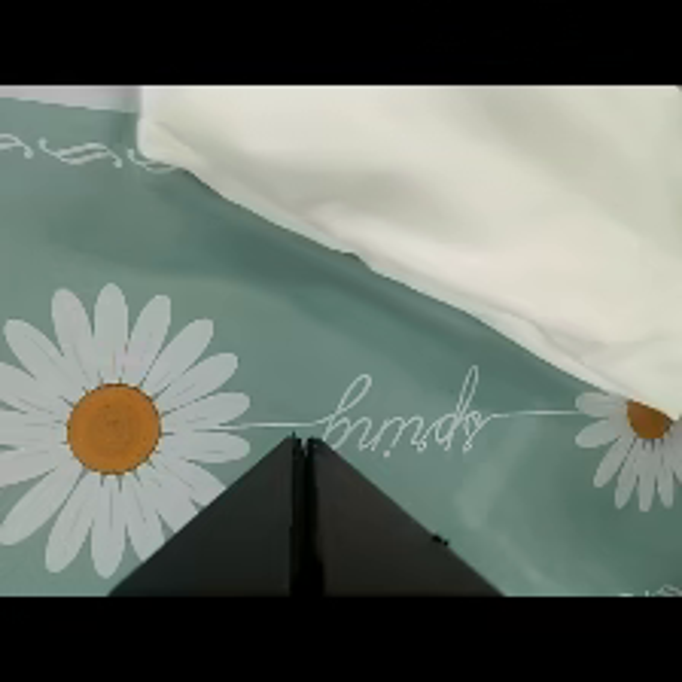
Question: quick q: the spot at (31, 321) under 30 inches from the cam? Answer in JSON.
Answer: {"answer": true}

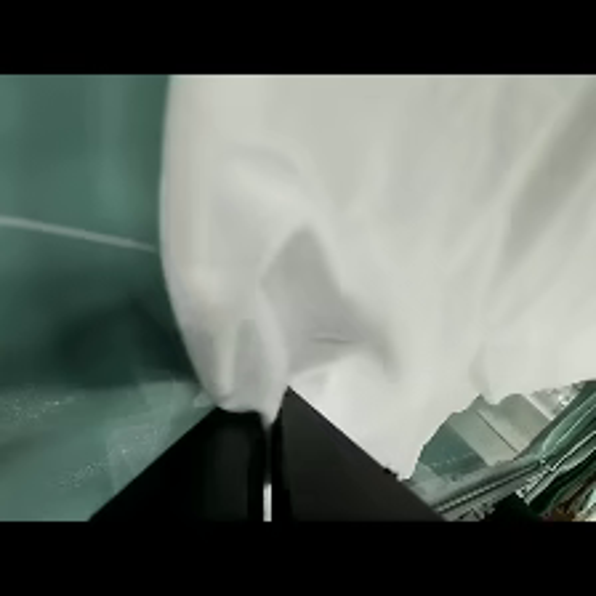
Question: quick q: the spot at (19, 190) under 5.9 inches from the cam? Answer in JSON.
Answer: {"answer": true}

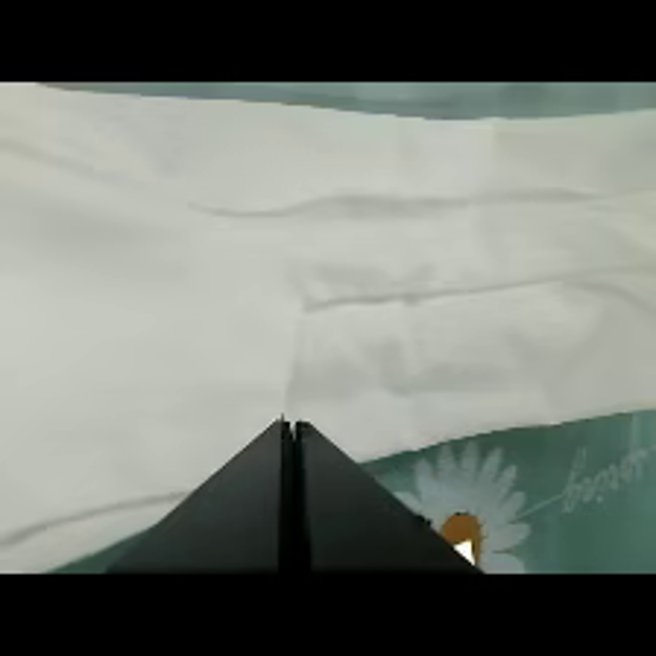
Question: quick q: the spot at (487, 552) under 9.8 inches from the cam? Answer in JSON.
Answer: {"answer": false}

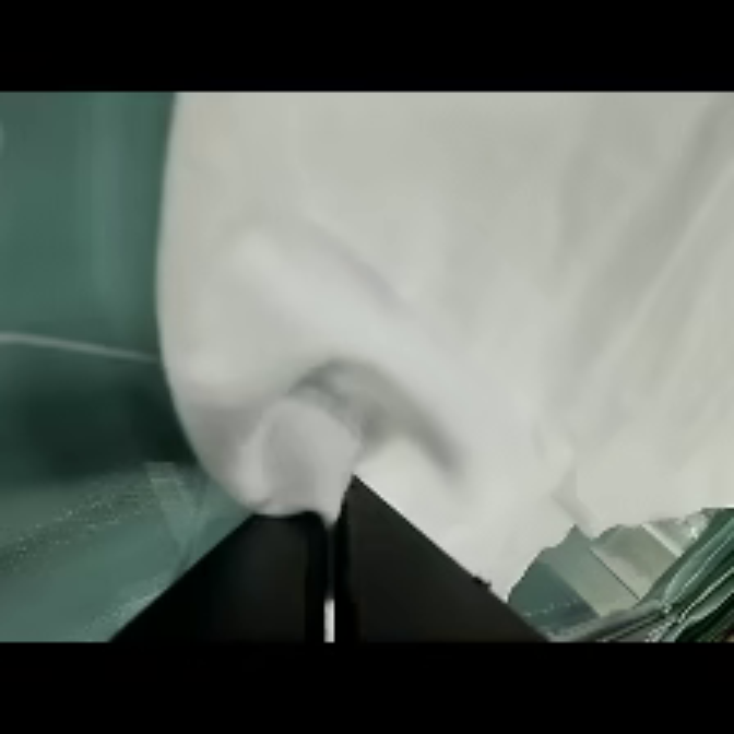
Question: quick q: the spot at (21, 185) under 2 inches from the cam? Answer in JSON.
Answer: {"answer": false}

